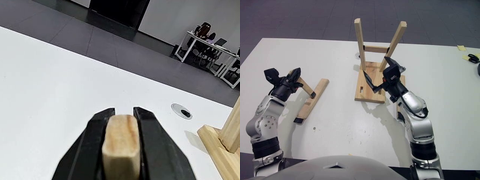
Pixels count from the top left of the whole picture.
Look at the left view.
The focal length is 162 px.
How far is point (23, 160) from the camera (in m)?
0.170
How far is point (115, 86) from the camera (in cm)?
39.0
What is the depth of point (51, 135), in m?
0.209
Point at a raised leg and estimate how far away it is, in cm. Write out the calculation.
Position in the image: (121, 156)
Edge pixels: (105, 173), (139, 173)
Size in pixels = 139 - 105 = 34 px
Actual size ~ 1.2 cm
Distance = focal length * actual size / size in pixels = 162 * 1.2 / 34 = 5.7 cm
